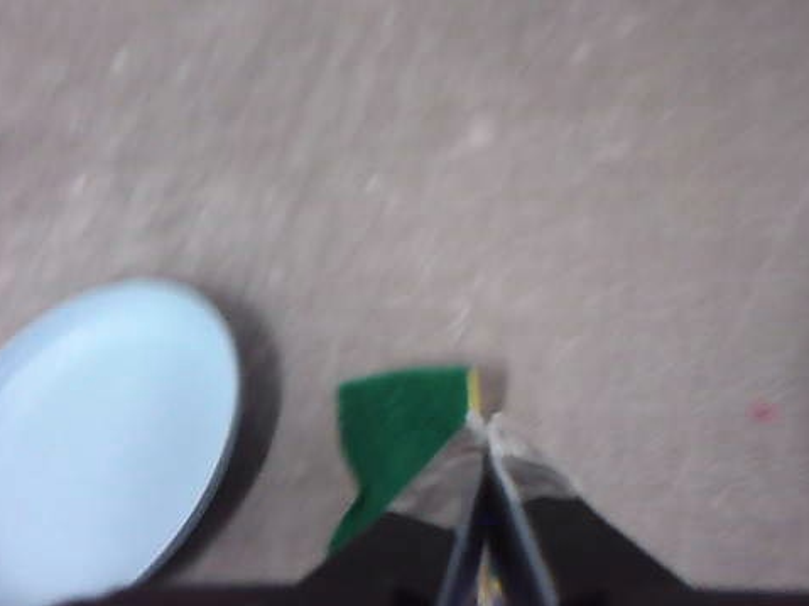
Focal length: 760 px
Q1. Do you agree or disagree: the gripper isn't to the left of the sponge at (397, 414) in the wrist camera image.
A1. Agree.

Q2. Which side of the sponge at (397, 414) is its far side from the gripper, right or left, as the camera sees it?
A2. Left.

